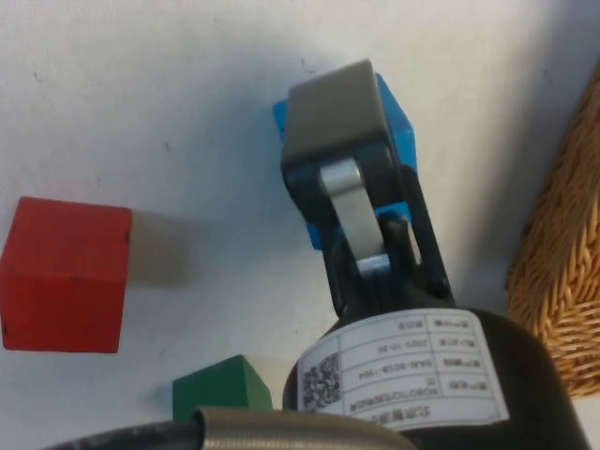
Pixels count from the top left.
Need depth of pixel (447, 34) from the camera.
From the viewpoint of this photo, pixel (447, 34) is 0.249 m away.
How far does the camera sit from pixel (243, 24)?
In this image, the depth of pixel (243, 24) is roughly 0.231 m.
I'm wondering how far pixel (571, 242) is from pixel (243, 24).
The 3D distance between pixel (243, 24) and pixel (571, 242) comes to 0.174 m.
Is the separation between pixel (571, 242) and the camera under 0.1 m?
no
